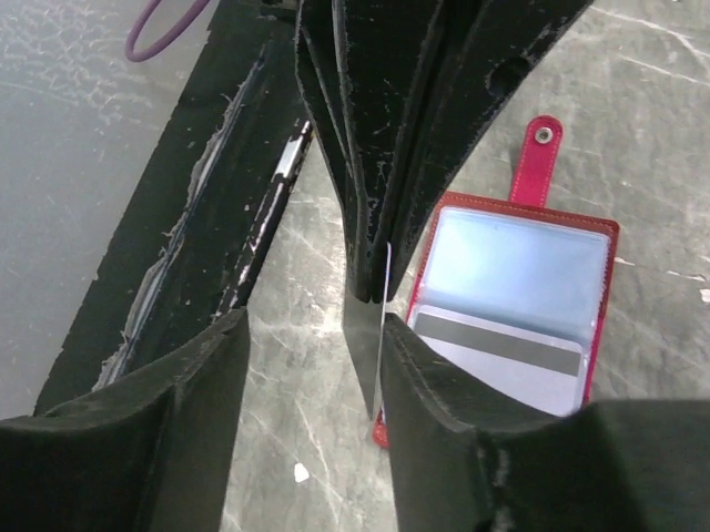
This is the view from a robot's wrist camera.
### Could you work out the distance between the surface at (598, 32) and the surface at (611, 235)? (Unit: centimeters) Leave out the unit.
15.3

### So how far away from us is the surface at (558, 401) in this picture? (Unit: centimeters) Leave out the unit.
24.3

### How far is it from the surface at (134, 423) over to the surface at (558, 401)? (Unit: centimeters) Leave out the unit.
22.6

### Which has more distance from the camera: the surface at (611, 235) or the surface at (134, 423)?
surface at (611, 235)

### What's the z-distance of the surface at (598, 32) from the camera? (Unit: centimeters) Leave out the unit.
33.2

